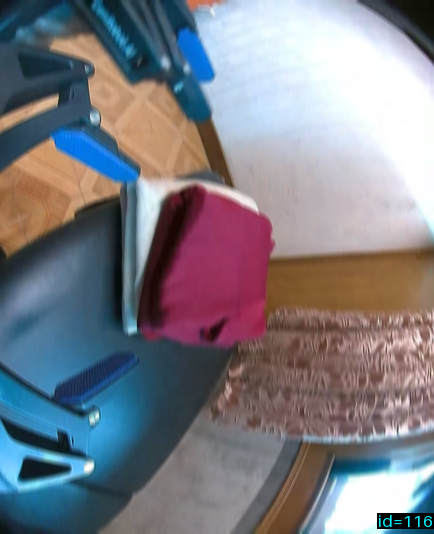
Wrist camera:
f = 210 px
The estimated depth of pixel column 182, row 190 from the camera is 27.5 centimeters.
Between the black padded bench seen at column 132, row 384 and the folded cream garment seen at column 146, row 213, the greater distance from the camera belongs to the black padded bench.
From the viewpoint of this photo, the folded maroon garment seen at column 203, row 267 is 27.0 centimeters away.
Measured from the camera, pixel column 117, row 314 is 30.5 centimeters away.
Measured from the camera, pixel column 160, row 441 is 33.7 centimeters away.
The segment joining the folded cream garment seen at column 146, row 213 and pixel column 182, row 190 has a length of 6.1 centimeters.
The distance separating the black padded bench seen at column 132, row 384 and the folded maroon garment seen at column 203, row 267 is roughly 24.9 centimeters.
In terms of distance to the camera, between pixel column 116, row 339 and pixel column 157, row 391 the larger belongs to pixel column 157, row 391.
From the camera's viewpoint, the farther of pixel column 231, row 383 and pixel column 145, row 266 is pixel column 231, row 383.
